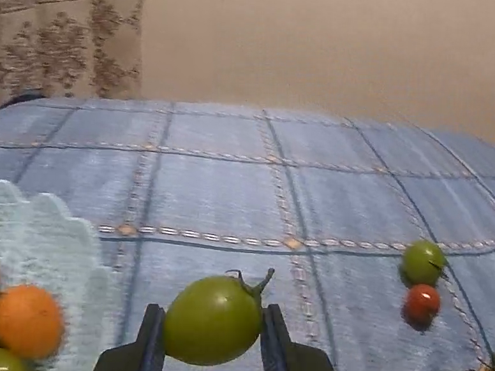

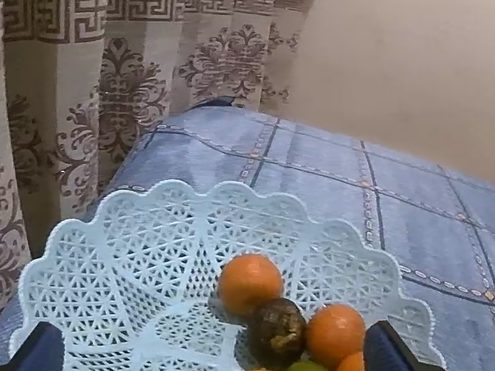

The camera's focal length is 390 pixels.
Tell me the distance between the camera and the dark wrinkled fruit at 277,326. 20.2 centimetres
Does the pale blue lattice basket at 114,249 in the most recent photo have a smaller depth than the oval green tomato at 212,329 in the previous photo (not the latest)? No
